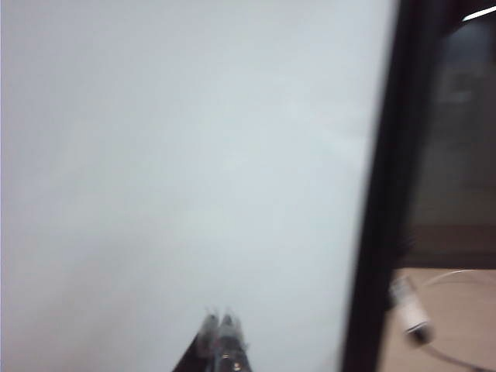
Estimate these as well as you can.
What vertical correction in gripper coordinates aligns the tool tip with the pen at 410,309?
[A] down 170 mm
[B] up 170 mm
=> [A]
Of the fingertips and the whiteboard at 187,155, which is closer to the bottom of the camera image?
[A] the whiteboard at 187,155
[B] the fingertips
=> [B]
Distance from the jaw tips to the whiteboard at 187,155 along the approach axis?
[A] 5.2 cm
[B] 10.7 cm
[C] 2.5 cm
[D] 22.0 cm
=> [D]
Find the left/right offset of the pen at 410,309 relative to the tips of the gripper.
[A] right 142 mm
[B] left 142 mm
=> [A]
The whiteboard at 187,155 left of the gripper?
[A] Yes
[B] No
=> [A]
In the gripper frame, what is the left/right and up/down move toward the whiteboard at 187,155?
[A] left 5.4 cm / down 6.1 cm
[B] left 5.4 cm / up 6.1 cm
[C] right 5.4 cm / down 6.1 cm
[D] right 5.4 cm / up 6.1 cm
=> [A]
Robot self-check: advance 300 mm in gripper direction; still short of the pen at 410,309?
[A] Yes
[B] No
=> [B]
